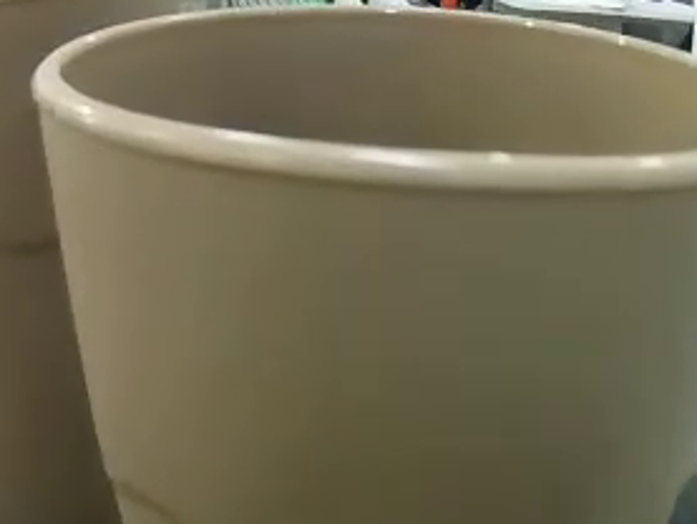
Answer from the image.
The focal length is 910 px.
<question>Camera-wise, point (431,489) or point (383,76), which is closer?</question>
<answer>point (431,489)</answer>
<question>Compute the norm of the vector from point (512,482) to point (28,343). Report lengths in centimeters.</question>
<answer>14.4</answer>
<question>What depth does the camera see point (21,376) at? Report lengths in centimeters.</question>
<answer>19.8</answer>
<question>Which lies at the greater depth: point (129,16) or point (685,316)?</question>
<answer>point (129,16)</answer>
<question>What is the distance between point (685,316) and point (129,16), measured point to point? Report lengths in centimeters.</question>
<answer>13.9</answer>
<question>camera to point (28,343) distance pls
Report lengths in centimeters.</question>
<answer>19.5</answer>
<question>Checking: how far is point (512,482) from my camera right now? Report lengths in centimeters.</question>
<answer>8.0</answer>
